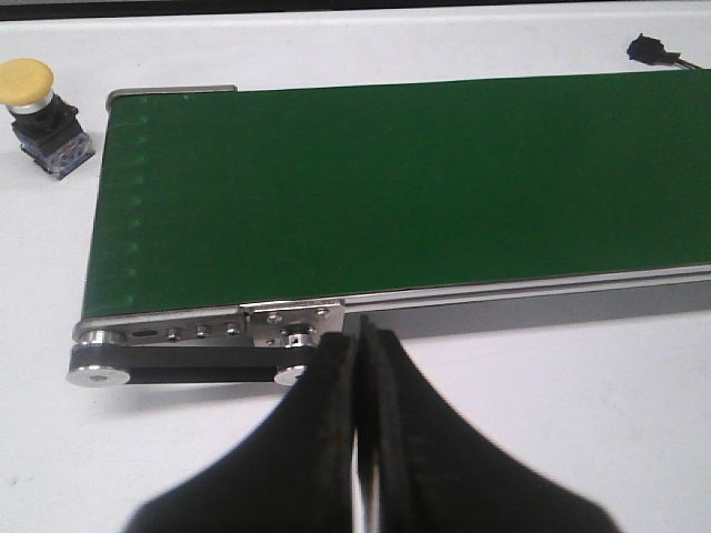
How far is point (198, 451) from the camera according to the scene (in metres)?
0.30

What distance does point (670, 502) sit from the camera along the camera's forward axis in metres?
0.30

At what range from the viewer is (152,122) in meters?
0.33

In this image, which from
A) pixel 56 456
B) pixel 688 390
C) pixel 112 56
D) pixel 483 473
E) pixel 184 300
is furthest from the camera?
pixel 112 56

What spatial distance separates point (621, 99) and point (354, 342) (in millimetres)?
324

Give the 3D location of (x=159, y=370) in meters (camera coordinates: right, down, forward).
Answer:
(-0.098, 0.064, 0.273)

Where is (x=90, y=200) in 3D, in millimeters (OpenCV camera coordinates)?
(-185, -29, 381)

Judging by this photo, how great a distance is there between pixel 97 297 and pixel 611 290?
27.4 centimetres

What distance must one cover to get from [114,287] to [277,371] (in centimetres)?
9.2

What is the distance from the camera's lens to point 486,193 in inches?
12.53

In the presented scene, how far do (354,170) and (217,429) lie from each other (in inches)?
6.60

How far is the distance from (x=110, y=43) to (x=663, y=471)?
1.657ft

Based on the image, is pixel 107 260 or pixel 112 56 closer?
pixel 107 260

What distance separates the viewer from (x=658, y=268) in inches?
11.72

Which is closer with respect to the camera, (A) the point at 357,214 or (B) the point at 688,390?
(A) the point at 357,214

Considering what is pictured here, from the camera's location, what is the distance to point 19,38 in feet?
1.51

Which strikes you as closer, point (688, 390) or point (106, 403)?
point (106, 403)

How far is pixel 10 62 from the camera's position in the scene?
341mm

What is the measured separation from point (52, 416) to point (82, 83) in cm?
26.3

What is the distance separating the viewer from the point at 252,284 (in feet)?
0.92

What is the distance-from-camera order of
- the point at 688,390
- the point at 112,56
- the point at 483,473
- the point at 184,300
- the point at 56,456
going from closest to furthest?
the point at 483,473, the point at 184,300, the point at 56,456, the point at 688,390, the point at 112,56

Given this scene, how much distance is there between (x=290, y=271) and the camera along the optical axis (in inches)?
11.22

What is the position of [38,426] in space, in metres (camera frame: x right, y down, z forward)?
(-0.176, 0.102, 0.303)
